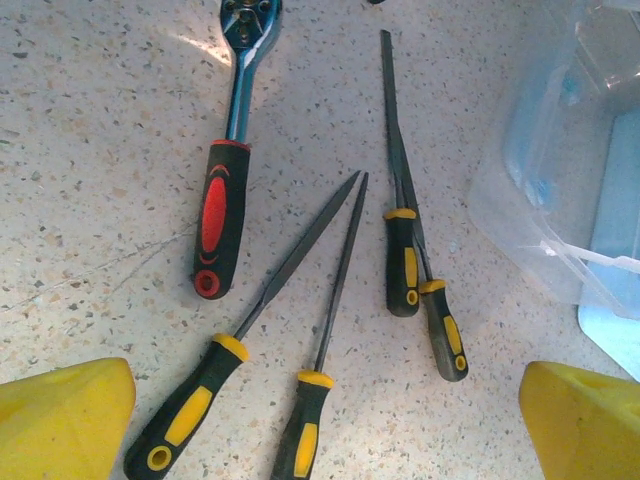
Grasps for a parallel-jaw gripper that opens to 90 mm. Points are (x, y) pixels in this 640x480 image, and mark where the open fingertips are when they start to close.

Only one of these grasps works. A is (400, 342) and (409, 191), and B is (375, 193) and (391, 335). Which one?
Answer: A

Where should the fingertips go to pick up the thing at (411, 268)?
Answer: [[391, 194], [397, 334]]

